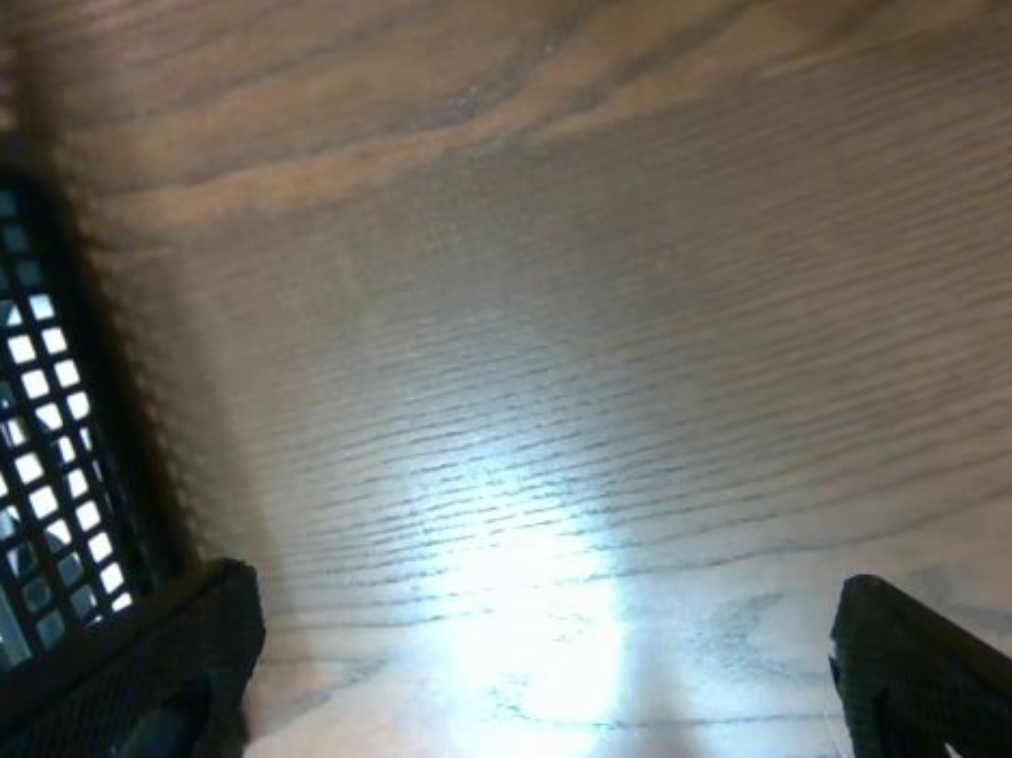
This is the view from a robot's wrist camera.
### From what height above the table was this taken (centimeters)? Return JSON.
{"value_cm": 24.3}

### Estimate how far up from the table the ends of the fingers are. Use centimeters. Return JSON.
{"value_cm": 16.0}

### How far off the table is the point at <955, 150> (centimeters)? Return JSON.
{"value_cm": 0.0}

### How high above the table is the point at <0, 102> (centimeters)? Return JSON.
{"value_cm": 0.0}

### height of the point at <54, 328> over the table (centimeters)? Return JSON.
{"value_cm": 2.3}

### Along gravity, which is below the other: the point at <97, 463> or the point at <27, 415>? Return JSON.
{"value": "point at <97, 463>"}

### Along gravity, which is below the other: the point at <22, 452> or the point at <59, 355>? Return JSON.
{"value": "point at <59, 355>"}

